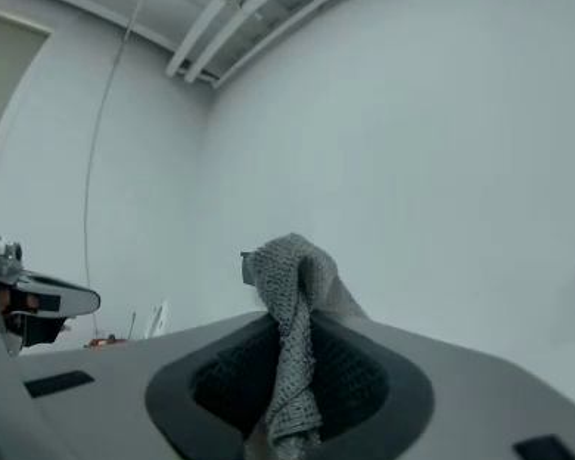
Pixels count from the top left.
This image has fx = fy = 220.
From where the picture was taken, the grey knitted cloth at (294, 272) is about 0.10 m away.
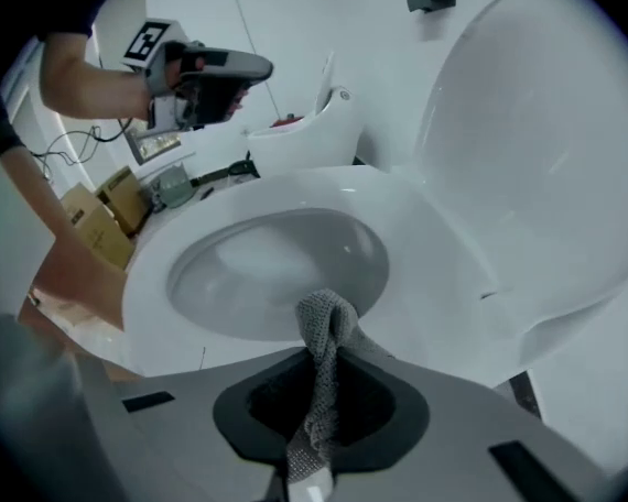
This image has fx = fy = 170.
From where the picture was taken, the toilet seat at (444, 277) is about 0.16 m away.
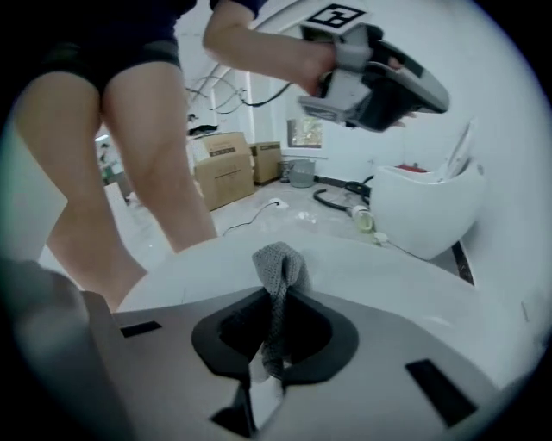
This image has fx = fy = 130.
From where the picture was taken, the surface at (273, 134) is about 2.07 m away.
